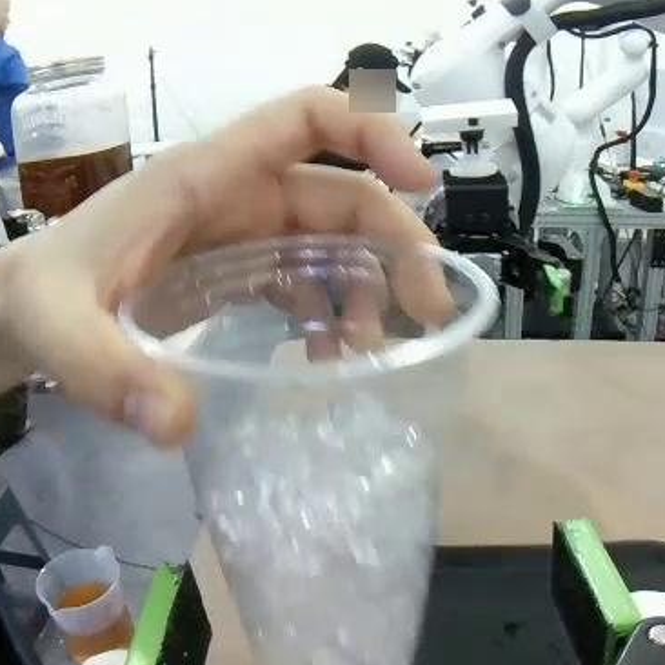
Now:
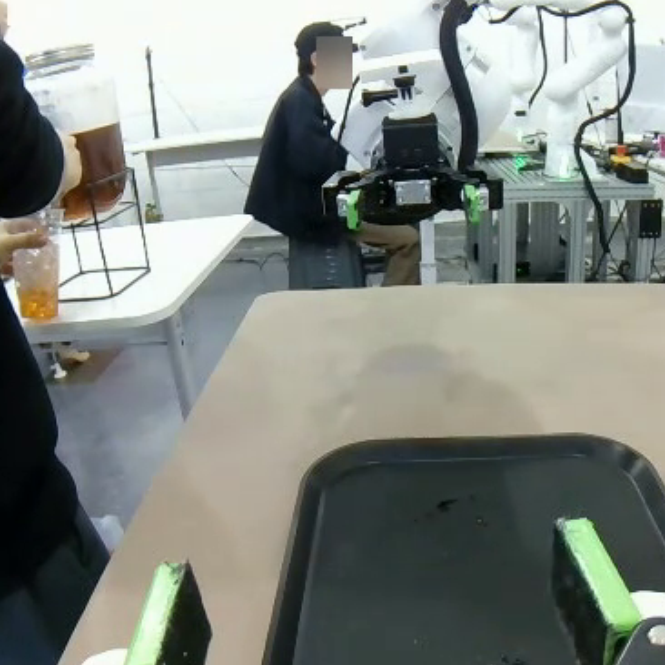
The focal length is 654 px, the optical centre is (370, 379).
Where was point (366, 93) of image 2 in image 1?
[425, 144]
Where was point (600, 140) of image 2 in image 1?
[611, 163]
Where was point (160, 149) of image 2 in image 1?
[160, 153]
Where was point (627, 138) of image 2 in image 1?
[639, 163]
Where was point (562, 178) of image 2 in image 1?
[575, 204]
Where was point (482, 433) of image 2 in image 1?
[543, 536]
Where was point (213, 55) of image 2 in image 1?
[218, 58]
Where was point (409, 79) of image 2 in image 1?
[478, 132]
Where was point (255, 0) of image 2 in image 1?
[263, 4]
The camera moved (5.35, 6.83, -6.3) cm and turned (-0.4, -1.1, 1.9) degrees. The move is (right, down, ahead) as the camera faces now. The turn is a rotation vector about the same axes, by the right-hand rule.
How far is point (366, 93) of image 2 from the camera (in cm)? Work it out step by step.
Same point in image 1: (425, 144)
Lens distortion: too large to triangulate
Depth by eye ≈ 57.9 cm
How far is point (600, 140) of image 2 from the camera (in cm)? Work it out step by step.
Same point in image 1: (611, 163)
Lens distortion: too large to triangulate
Depth by eye ≈ 272.2 cm
